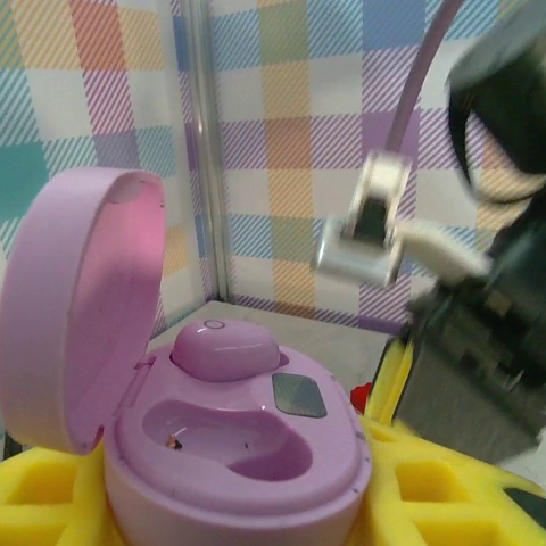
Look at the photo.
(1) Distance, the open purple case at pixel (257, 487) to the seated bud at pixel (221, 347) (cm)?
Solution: 3.3 centimeters
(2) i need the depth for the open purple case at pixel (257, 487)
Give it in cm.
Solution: 5.2 centimeters
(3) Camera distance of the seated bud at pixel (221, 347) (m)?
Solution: 0.083 meters
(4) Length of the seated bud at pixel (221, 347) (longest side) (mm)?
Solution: 21 millimeters
